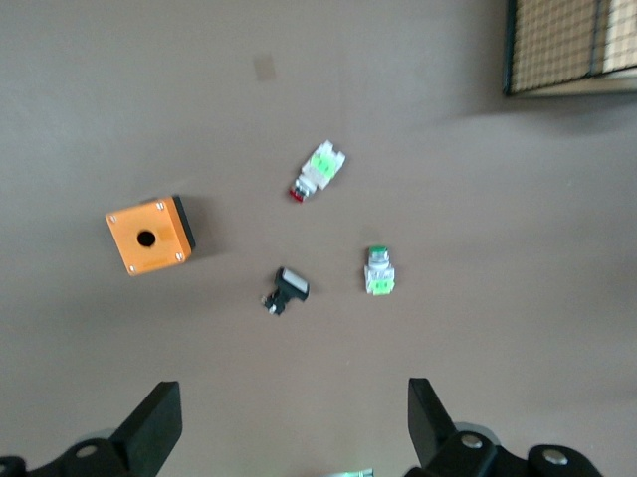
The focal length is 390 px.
what's the in-plane offset to the orange box at column 149, row 236 from the tool tip's line
I need it in centimetres. A rough figure will do. Don't use digits. Left: twenty centimetres, up: four centimetres.
To aim at the red button at column 319, row 171, where should the TCP go, across and up or down? I need it in centimetres. A rough figure will do. Don't use digits. Right: one centimetre, up: twelve centimetres.
Tool tip moves 20 centimetres along its heading. Still short of the green-capped switch at column 377, row 274 afterwards? (Y/N) Y.
From the tips of the fingers, how far is it to the small black switch at column 287, row 288? I need it in centimetres. A rough figure will do. Don't use digits. Thirty-six centimetres.
